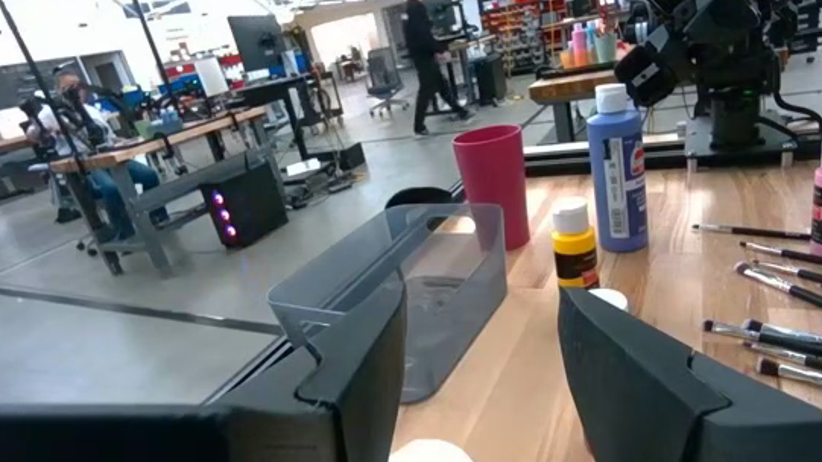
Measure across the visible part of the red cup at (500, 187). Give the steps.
True size ≈ 6.5 cm
Endpoints: (466, 190), (525, 185)
Size in pixels = sqrt((525 - 466)^2 + (190 - 185)^2) = 59 px
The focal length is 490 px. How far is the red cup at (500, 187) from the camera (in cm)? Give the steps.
Depth = focal length * true size / size in pixels = 490 * 6.5 / 59 = 54.0 cm
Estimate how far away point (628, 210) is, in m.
0.484
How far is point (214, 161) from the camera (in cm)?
362.4
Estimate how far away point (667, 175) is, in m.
0.676
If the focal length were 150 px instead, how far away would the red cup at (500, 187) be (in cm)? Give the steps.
Depth = focal length * true size / size in pixels = 150 * 6.5 / 59 = 16.5 cm
